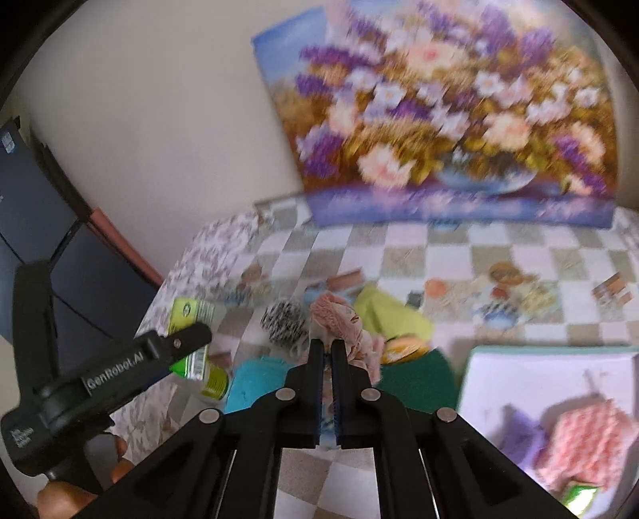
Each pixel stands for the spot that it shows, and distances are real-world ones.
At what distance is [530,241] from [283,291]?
41.0 cm

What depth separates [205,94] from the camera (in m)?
0.378

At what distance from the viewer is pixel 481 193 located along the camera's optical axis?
301mm

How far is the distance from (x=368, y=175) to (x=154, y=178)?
734 millimetres

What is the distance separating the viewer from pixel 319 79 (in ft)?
0.926

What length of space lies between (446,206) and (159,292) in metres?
0.745

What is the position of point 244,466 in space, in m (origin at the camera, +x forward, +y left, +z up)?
(0.044, 0.019, -0.044)

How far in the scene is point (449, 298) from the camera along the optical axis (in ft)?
0.927

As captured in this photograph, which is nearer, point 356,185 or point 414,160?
point 414,160

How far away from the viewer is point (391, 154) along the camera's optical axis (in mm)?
327

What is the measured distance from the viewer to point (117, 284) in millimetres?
1075

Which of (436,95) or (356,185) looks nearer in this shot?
(436,95)

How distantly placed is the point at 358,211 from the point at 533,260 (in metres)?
0.301

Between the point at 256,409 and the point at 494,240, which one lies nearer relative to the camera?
the point at 256,409

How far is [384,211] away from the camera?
1.288 ft

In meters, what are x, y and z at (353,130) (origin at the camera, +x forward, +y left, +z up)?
(0.324, -0.045, 0.231)

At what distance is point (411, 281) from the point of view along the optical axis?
0.322m

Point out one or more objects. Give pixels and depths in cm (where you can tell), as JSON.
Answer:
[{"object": "dark cabinet", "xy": [36, 215]}, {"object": "dark green cloth", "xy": [415, 383], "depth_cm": 21.8}, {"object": "white box", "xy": [519, 375], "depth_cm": 18.9}, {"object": "yellow-green cloth", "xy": [387, 315], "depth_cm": 25.7}, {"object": "pink cloth", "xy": [343, 323]}, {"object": "checkered table", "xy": [479, 248], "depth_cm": 30.3}]
